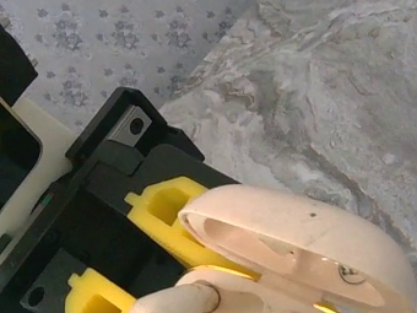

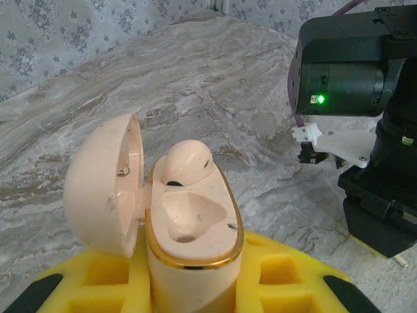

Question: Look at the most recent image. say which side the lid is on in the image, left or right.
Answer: left

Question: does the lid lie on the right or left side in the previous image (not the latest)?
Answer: right

